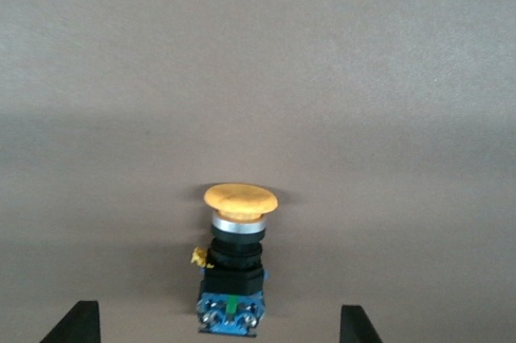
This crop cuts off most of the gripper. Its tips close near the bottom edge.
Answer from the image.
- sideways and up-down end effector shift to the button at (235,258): 0.004 m right / 0.014 m up
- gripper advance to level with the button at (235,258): 0.050 m
